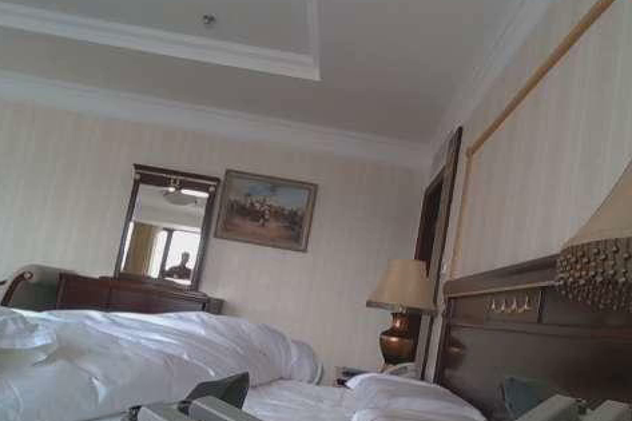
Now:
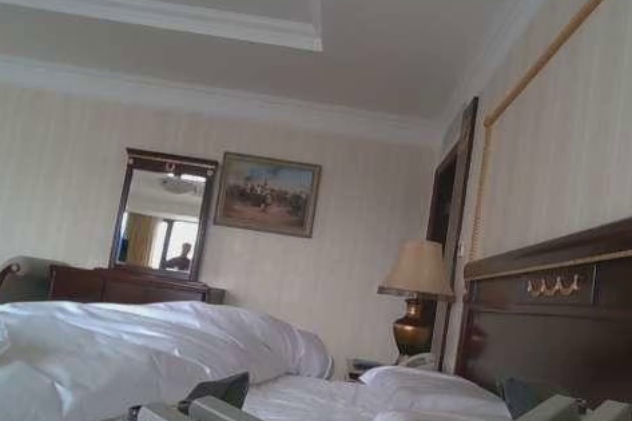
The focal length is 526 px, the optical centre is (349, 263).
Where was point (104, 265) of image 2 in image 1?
[110, 273]
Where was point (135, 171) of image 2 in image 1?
[141, 186]
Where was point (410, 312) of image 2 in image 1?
[396, 324]
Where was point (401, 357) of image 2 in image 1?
[386, 366]
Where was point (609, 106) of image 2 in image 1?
[560, 153]
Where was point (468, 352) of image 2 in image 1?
[445, 362]
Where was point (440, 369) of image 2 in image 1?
[422, 378]
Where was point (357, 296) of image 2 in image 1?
[348, 308]
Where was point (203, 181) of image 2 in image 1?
[205, 196]
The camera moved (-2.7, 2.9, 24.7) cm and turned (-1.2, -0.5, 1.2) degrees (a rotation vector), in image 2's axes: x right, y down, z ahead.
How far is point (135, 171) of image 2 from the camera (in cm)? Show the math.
Same point in image 1: (141, 186)
Lens distortion: small
Without the rotation = (141, 186) rotated by (1.2, 0.5, -1.2) degrees = (144, 179)
Disparity in x = 144 - 135 = 9 px, too small to triangulate
Depth ≈ 421.7 cm
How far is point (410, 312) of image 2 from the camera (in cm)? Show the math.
Same point in image 1: (396, 324)
Lens distortion: small
Without the rotation = (396, 324) rotated by (1.2, 0.5, -1.2) degrees = (402, 312)
Disparity in x = 402 - 410 = -8 px, too small to triangulate
Depth ≈ 293.1 cm
